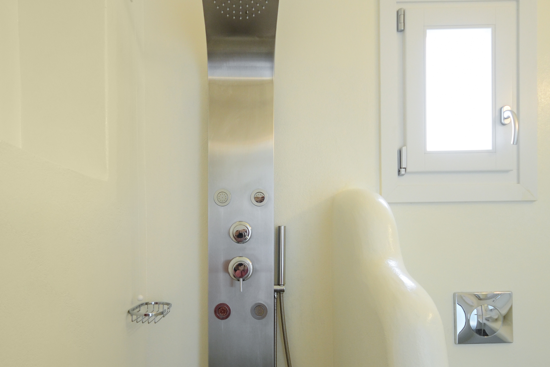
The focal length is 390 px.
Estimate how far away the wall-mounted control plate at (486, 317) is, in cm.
132.3
